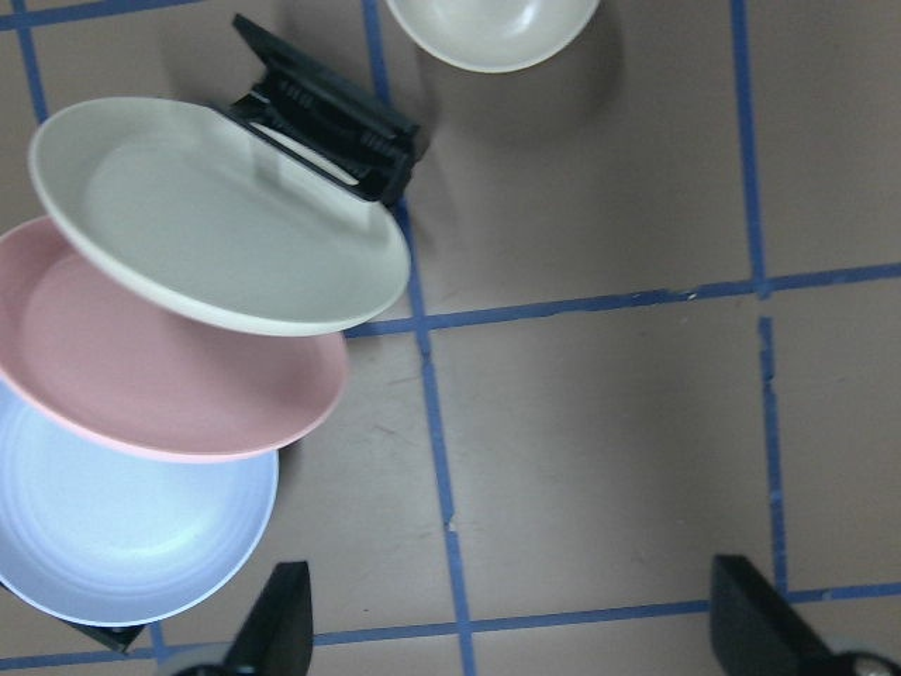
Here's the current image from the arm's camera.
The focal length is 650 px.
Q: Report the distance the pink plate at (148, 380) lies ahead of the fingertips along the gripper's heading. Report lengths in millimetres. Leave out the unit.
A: 197
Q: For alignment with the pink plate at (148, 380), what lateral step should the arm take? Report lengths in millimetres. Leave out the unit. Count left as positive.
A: 180
